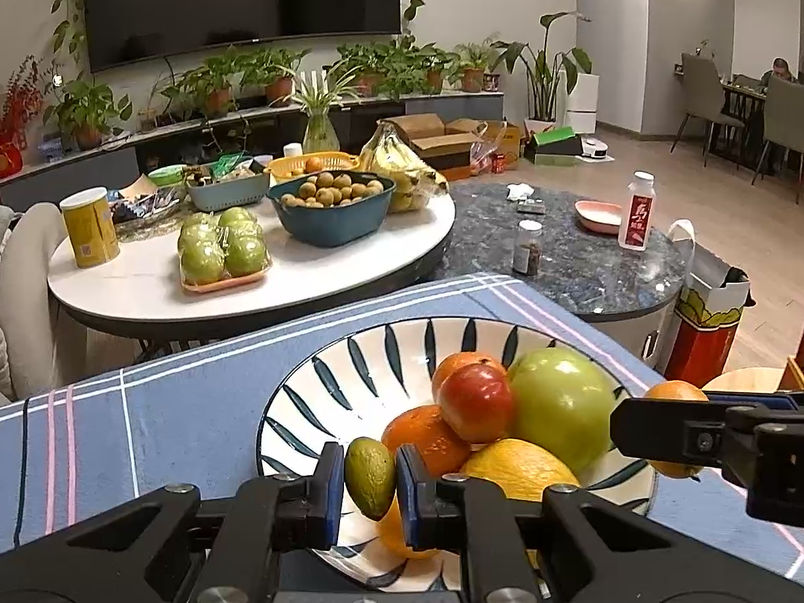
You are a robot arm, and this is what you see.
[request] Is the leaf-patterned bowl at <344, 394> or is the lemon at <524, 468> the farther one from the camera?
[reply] The leaf-patterned bowl, I'd say.
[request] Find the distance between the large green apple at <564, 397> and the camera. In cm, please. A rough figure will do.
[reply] Estimated at 19 cm.
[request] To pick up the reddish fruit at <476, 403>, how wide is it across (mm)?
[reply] 29 mm or so.
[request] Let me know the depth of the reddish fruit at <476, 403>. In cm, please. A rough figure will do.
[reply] Maybe 19 cm.
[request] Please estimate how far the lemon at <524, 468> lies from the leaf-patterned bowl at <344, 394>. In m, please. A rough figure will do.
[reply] About 0.12 m.
